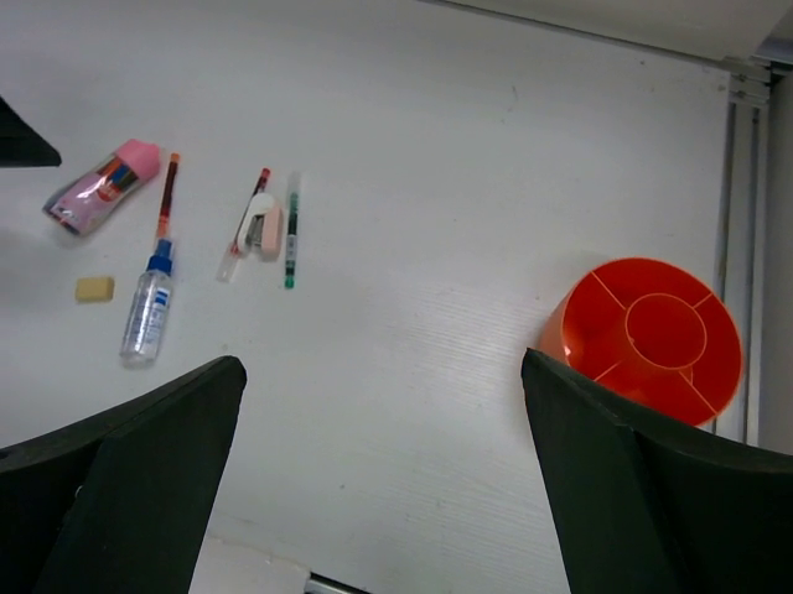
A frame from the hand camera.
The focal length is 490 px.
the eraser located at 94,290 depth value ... 50.0 cm
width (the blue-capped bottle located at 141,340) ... 3.4 cm
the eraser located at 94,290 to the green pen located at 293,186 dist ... 23.4 cm
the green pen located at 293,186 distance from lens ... 55.7 cm
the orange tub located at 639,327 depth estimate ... 40.4 cm
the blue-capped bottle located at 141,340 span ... 13.3 cm
